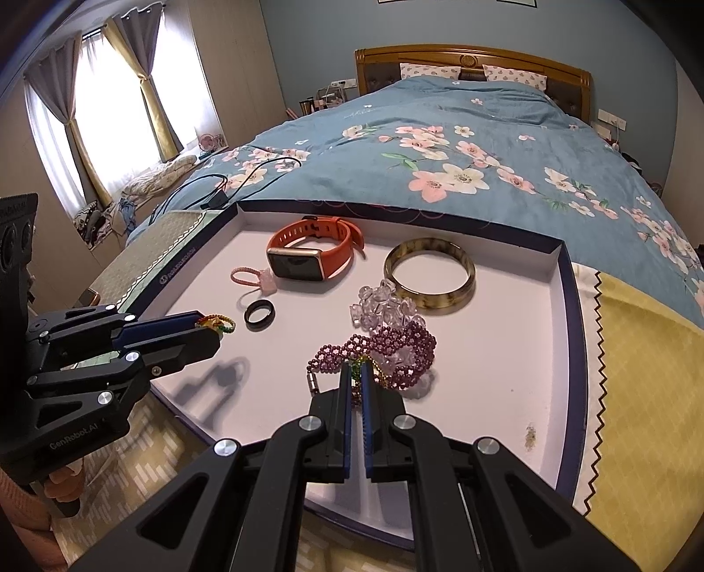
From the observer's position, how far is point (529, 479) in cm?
4.8

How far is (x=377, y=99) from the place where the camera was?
3.946ft

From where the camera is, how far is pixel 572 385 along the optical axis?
0.095 meters

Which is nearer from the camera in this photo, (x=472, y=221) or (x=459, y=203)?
(x=472, y=221)

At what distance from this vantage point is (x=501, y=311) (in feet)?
0.497

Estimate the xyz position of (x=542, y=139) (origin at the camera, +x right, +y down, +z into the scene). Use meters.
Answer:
(0.672, -0.589, 0.650)

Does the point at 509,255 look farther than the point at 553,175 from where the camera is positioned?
No

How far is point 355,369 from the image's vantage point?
12.4cm

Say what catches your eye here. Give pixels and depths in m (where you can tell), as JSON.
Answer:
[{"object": "red-green cord", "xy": [218, 324]}, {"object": "brown bangle", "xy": [429, 275]}, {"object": "small green-gold trinket", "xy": [355, 368]}, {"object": "black ring", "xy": [260, 315]}, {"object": "pink ring", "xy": [253, 277]}, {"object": "white-lined tray", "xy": [519, 396], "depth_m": 0.116}]

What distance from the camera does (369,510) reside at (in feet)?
0.311

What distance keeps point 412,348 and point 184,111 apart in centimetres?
282.6

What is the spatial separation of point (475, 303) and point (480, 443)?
4.27 inches

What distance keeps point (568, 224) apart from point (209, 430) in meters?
0.504

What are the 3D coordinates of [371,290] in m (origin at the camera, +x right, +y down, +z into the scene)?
(0.011, -0.009, 0.163)

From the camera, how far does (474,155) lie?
51.6 centimetres

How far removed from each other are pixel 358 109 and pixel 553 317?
128.5 cm

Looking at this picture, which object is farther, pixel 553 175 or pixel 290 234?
pixel 553 175

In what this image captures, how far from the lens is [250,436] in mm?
125
